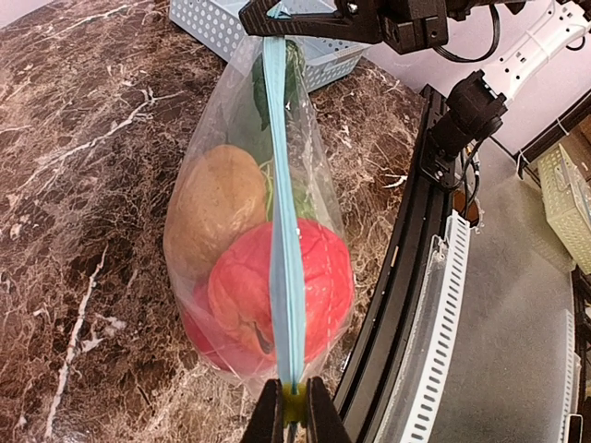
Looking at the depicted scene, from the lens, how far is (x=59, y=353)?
0.193 m

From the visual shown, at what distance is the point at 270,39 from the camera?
0.524 ft

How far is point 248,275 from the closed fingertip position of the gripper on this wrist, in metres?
0.051

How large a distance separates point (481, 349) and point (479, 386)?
49mm

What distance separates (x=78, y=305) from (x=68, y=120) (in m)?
0.211

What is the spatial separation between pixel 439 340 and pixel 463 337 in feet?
0.147

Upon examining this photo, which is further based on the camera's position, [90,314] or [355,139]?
[355,139]

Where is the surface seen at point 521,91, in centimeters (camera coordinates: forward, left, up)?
(51.2, -50.3, 28.2)

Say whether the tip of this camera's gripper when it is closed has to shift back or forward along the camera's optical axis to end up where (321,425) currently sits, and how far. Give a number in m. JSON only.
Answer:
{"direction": "back", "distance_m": 0.028}

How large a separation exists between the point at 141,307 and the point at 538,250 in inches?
26.05

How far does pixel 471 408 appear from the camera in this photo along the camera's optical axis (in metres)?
0.286

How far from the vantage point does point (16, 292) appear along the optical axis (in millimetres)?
197

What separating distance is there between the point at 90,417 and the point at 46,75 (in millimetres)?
400

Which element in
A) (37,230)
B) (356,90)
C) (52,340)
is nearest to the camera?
(52,340)

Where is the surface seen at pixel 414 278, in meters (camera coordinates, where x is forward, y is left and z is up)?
(0.349, -0.149, -0.065)

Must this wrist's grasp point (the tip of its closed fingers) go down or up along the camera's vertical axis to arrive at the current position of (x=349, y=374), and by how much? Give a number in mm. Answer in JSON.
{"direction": "down", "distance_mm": 86}

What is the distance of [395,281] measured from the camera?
1.096 ft

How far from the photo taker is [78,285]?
22.3 cm

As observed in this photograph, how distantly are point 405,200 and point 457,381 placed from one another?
0.785ft

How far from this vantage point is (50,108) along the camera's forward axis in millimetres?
283

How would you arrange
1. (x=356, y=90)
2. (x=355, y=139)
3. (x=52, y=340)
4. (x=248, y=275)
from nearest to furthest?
(x=248, y=275) < (x=52, y=340) < (x=355, y=139) < (x=356, y=90)

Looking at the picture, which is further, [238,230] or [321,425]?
[238,230]

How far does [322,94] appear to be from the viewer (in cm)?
44.9

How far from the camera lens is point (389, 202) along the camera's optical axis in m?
0.387

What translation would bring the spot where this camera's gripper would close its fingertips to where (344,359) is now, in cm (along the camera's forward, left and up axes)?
(18.1, -5.1, -7.3)

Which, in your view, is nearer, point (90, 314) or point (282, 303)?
point (282, 303)

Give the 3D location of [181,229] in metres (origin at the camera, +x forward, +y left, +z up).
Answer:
(0.165, 0.057, -0.003)
